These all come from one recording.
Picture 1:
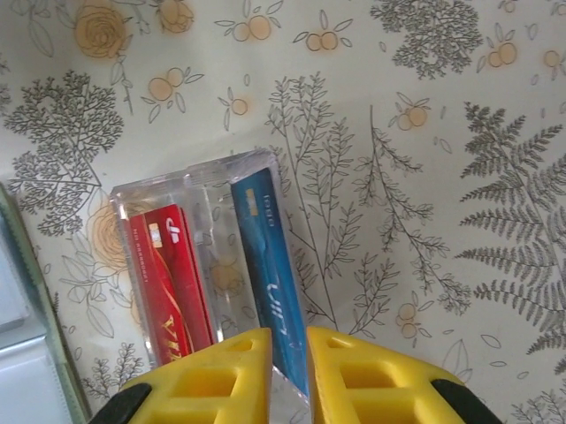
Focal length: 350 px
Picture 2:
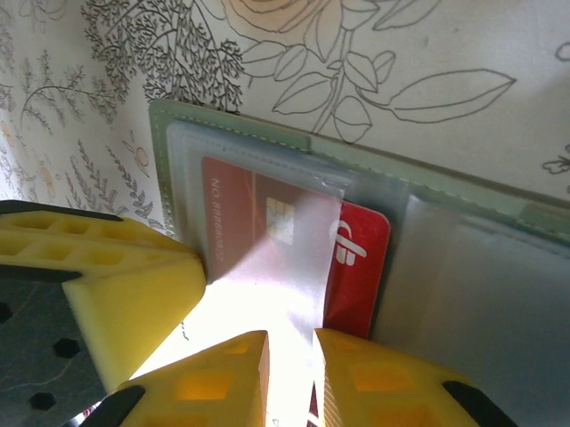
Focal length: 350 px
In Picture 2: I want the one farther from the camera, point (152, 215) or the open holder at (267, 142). point (152, 215)
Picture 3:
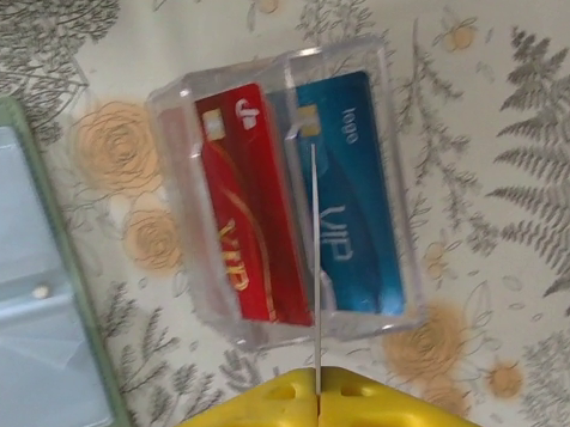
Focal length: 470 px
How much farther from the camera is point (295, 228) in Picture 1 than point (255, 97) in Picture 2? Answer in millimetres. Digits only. 95
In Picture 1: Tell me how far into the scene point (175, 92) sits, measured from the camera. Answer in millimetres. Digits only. 180
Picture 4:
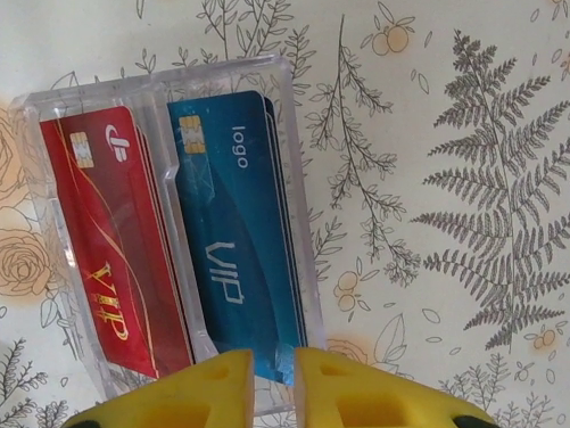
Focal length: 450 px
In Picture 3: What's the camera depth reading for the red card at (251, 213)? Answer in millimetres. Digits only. 177
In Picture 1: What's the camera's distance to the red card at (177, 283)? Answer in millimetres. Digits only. 145
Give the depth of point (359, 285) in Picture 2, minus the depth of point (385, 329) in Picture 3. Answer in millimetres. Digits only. -95
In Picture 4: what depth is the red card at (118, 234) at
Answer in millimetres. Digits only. 133
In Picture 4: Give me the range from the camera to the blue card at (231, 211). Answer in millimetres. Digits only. 128
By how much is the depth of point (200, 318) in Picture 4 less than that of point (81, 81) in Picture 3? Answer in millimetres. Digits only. 57
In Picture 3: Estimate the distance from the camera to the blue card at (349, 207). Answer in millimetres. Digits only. 171
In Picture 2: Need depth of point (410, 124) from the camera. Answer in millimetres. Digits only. 66
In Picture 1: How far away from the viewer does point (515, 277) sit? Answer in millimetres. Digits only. 187
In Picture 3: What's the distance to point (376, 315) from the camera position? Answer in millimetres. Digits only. 175
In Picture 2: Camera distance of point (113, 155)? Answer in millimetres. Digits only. 149
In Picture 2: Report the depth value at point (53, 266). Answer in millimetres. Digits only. 87
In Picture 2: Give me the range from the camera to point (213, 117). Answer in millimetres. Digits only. 98
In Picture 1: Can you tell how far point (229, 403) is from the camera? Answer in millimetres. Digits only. 57
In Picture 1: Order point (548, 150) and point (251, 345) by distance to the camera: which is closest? point (251, 345)
